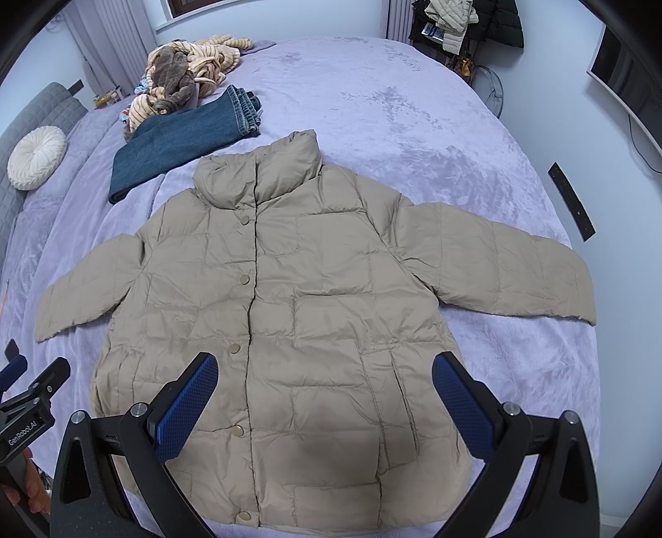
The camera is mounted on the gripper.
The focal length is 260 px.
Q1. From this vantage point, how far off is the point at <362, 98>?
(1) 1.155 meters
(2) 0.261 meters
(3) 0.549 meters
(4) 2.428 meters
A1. 3

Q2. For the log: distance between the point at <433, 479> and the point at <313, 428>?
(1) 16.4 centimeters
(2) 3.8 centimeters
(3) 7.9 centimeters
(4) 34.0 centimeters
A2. 1

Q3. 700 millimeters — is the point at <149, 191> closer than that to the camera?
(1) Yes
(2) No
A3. 1

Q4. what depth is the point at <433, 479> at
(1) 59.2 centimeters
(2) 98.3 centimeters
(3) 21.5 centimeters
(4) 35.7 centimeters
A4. 3

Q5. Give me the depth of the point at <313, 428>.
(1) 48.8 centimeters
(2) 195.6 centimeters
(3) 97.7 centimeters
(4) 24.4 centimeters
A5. 4

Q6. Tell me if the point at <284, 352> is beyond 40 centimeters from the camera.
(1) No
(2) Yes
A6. 1

